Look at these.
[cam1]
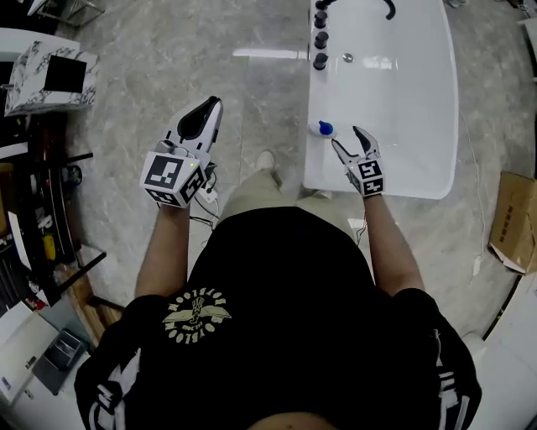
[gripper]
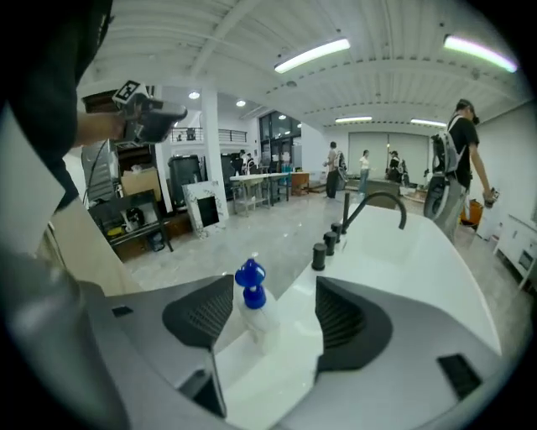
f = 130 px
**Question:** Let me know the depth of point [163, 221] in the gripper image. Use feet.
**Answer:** 5.4 feet

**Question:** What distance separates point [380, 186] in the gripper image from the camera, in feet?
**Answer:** 4.6 feet

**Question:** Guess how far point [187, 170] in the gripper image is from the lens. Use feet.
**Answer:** 6.5 feet

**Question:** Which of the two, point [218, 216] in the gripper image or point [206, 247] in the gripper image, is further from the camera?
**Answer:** point [218, 216] in the gripper image

